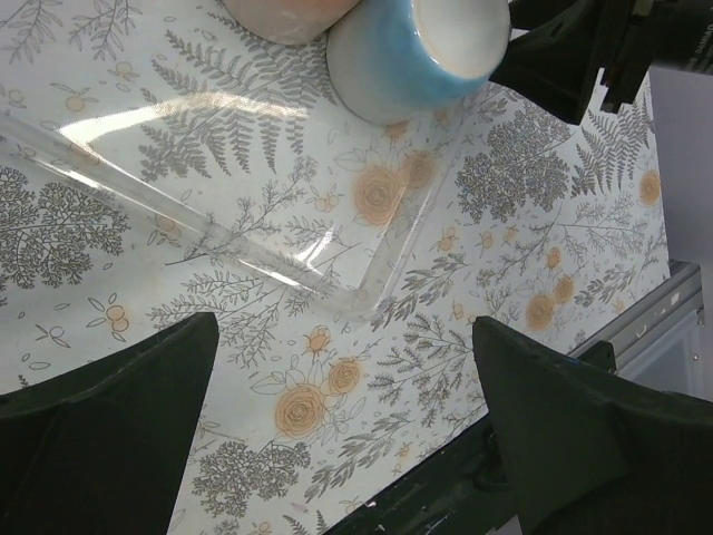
Am I, at my fingertips, closer than 300 mm to the mug at (404, 58)? True or false?
true
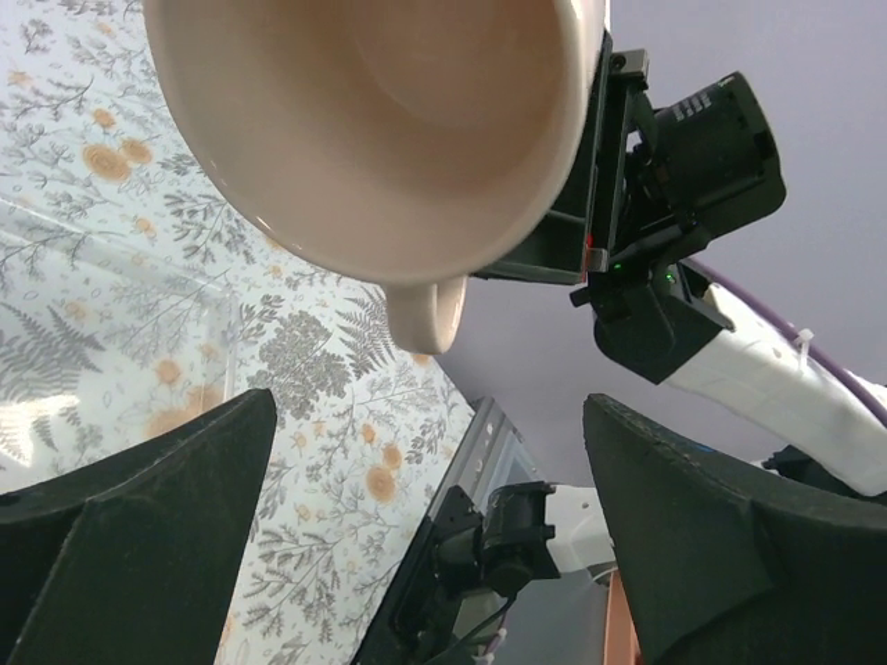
Am I, at my fingertips, closer than 40 mm to the white mug? True or false?
false
